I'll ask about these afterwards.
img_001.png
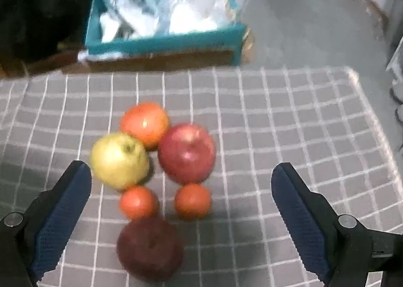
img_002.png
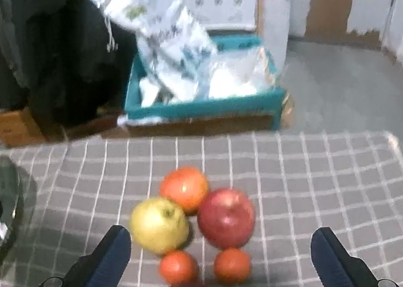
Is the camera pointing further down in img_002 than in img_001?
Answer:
no
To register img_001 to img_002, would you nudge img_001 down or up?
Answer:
down
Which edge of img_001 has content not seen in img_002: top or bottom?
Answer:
bottom
